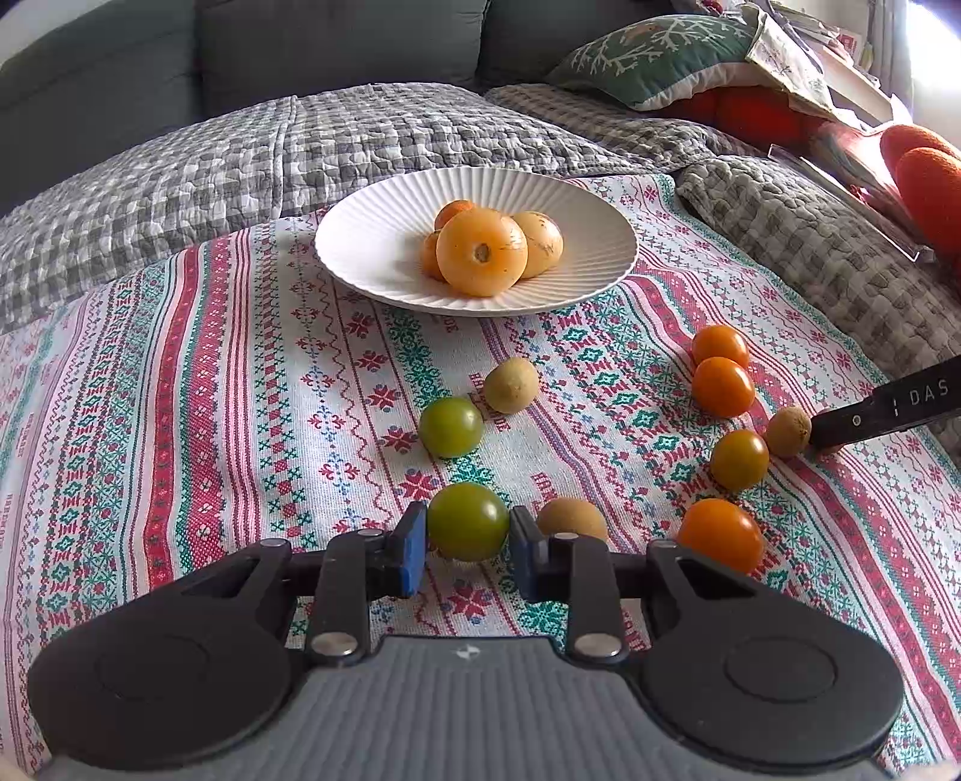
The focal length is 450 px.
Vertical direction in the photo, the white ribbed plate at (x=373, y=241) to the patterned cloth at (x=241, y=391): down.
the green cushion at (x=649, y=60) is the destination; in depth from the camera, the patterned cloth at (x=241, y=391) goes farther
Carrying the pale brown fruit at (x=511, y=385) to the orange tomato at (x=721, y=535) means a horizontal move to the right in the frame.
